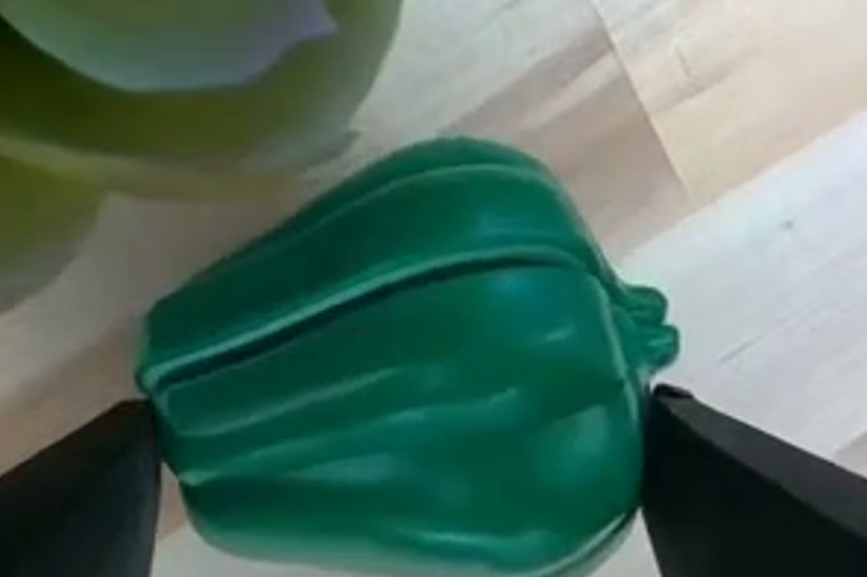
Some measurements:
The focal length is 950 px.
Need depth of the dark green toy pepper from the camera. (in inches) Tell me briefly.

The depth is 3.5 in.

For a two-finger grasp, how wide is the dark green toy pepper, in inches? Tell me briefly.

I'd estimate 2.1 in.

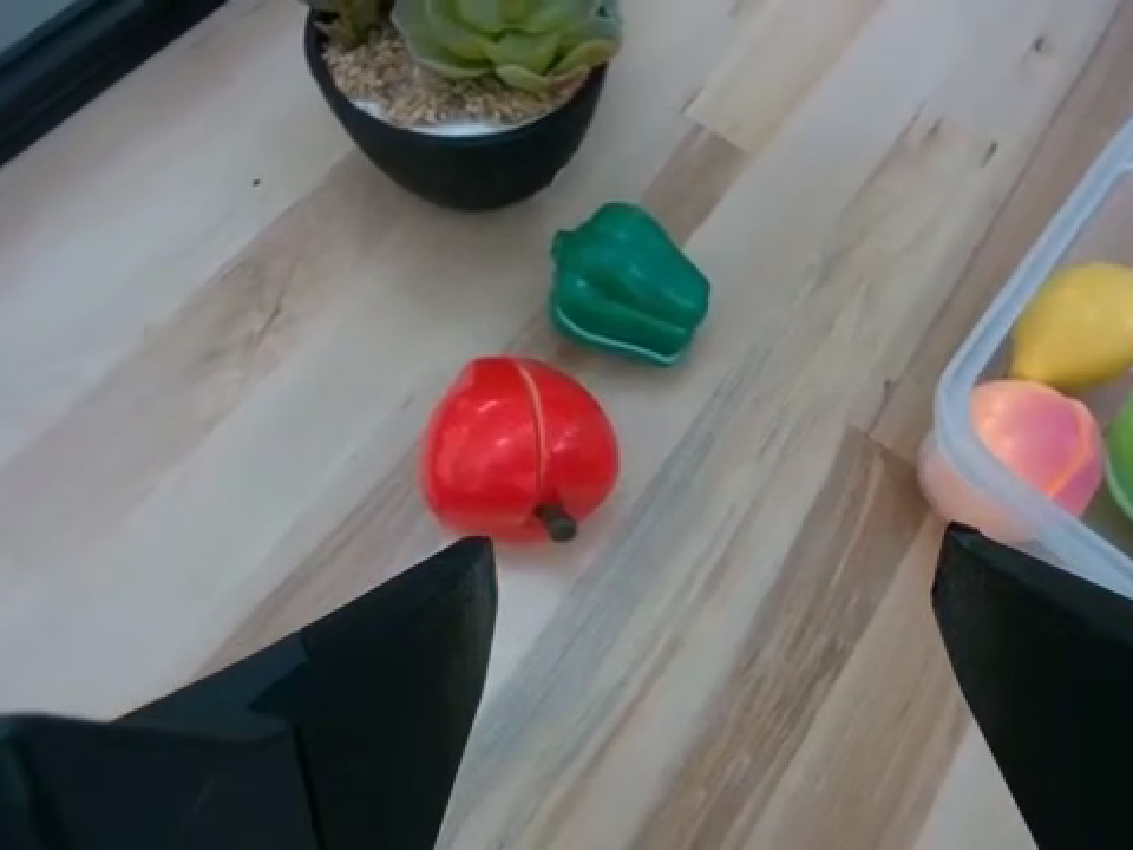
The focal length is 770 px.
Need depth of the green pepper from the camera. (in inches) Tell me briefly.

The depth is 9.9 in.

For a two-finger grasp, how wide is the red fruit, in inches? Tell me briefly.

I'd estimate 2.3 in.

